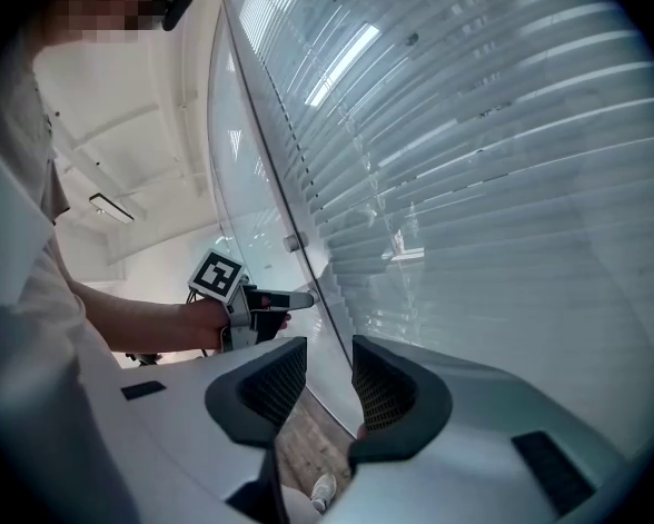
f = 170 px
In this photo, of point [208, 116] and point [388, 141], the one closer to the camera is point [388, 141].
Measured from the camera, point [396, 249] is 18.0 cm away.
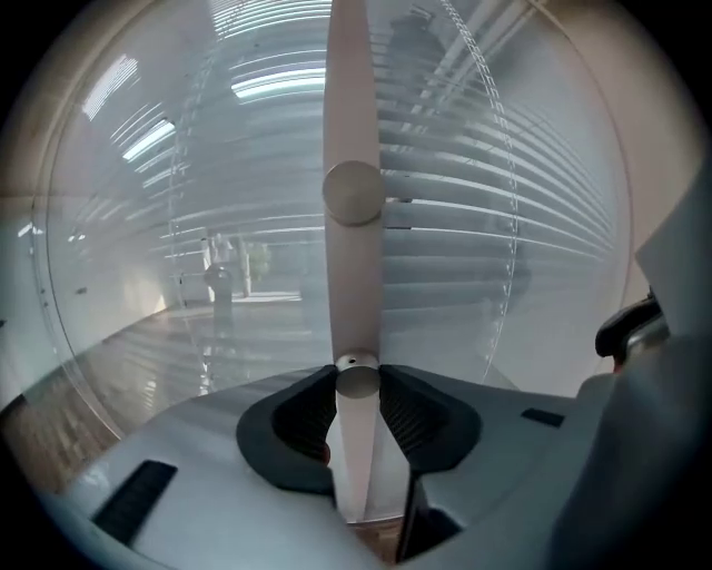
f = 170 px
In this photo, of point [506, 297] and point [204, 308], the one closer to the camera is point [204, 308].
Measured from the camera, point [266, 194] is 10.9 cm away.
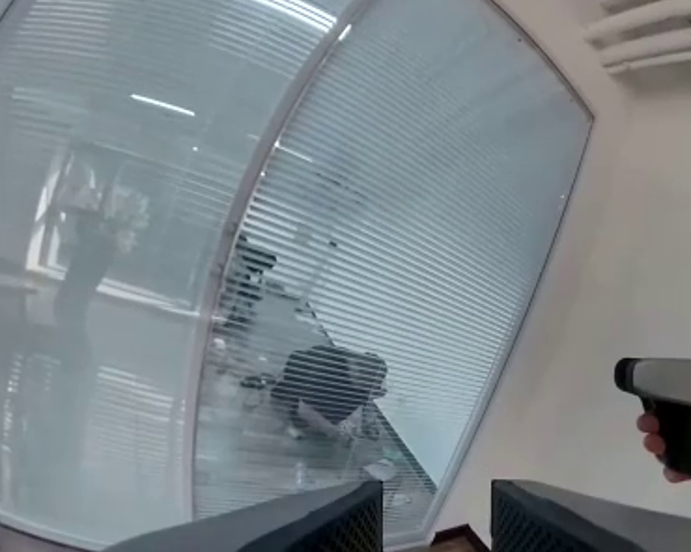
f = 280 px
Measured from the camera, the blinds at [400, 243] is 90.8 cm away.
